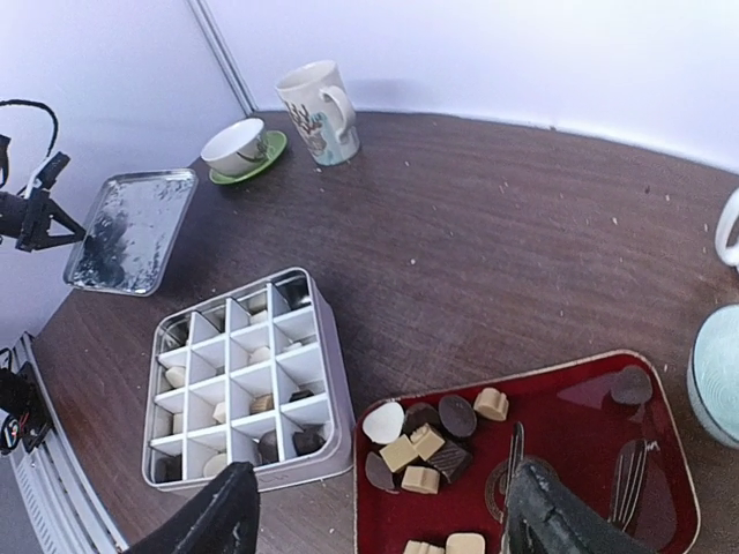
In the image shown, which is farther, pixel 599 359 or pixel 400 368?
pixel 400 368

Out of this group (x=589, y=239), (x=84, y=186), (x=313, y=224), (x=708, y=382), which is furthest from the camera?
(x=84, y=186)

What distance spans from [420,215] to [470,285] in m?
0.12

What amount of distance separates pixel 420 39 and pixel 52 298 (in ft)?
2.64

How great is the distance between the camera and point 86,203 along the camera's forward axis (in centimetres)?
62.1

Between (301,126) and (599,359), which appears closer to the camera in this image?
(599,359)

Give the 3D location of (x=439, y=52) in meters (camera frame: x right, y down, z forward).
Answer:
(0.098, -0.338, 0.529)

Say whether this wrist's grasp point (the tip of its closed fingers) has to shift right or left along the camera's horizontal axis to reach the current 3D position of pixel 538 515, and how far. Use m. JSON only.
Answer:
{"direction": "right", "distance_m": 0.035}

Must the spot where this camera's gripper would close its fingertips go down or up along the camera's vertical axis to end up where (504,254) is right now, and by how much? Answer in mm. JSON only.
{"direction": "up", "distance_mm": 74}

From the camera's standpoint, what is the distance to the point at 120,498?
0.31 metres

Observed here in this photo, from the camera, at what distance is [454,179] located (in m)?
0.47

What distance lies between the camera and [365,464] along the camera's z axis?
269 millimetres

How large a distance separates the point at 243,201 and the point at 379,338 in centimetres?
35.0

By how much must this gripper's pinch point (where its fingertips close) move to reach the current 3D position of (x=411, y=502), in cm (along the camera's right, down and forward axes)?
(2.5, 11.3, 16.1)

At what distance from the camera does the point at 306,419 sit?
0.29 meters

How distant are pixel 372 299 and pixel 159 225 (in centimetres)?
29.7

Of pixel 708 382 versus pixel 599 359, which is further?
pixel 599 359

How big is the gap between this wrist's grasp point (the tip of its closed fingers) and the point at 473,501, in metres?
0.20

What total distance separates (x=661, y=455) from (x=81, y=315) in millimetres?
774

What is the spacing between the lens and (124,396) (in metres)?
0.39

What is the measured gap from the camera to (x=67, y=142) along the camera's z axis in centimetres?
55.5

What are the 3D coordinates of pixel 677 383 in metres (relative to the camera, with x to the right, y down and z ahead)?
(0.244, 0.089, 0.243)

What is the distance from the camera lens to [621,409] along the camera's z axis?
9.71 inches

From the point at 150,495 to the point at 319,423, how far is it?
206 millimetres

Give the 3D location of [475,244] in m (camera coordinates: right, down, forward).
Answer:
(0.104, -0.031, 0.397)

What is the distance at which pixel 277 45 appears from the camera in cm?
68.2

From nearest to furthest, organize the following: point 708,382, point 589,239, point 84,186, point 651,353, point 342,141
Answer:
1. point 708,382
2. point 651,353
3. point 589,239
4. point 342,141
5. point 84,186
